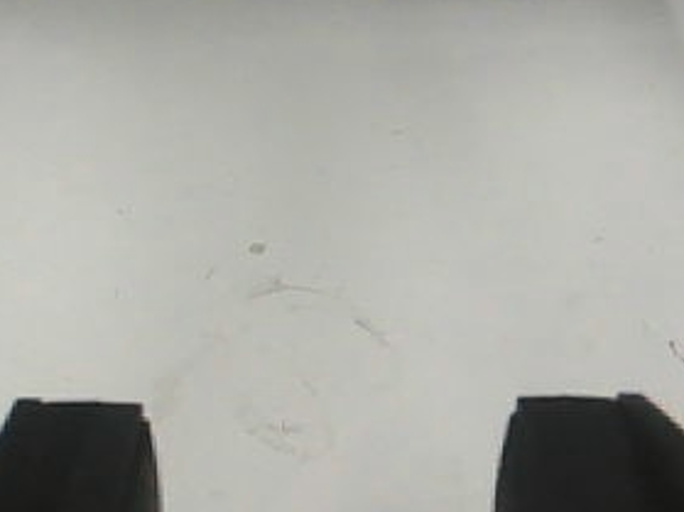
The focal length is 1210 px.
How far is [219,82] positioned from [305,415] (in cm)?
16.2

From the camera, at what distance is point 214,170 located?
1.513 ft

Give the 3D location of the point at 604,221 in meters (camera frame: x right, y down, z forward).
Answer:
(0.098, -0.013, 0.457)

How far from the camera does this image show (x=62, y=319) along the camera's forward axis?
1.354ft

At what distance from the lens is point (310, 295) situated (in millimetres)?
426

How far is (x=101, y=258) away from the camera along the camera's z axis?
0.431 m

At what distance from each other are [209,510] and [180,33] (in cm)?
22.2

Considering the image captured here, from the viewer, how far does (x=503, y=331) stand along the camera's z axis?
1.382 ft

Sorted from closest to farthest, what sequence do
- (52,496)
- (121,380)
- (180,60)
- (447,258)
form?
(52,496), (121,380), (447,258), (180,60)

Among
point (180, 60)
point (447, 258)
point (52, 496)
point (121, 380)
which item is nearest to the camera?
point (52, 496)

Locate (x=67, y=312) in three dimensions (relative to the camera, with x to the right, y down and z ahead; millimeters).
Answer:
(-93, 19, 414)

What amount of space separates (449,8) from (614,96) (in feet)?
0.276

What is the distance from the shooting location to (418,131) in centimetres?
48.2

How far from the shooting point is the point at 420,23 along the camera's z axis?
1.724ft

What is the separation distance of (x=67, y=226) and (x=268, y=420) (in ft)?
0.358

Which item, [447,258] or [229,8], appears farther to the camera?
[229,8]

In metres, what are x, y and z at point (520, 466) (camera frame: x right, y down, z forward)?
(0.015, 0.018, 0.106)

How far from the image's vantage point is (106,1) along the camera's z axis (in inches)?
20.35

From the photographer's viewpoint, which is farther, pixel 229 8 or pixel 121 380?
pixel 229 8

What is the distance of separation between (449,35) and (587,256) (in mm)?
130

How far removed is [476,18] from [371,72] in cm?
6.1

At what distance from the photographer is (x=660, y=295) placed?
0.435 m

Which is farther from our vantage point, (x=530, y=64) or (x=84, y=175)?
(x=530, y=64)
